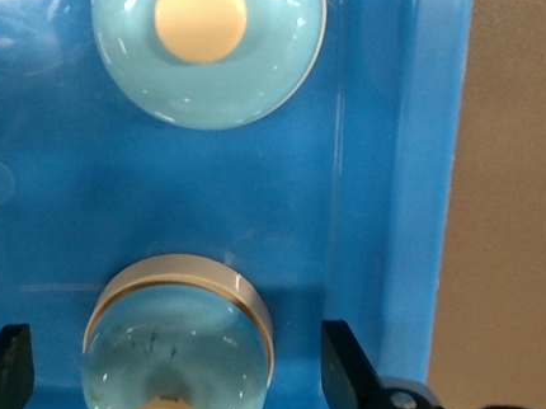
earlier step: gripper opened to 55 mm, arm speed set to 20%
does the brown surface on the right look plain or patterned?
plain, with a fine grain
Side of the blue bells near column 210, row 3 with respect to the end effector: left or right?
right
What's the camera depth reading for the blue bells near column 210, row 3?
10.4 cm
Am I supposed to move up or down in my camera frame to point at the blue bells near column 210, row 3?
up
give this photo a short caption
two teal domes in a blue tray
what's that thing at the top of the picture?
a shiny teal dome with a beige knob
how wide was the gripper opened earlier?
55 mm
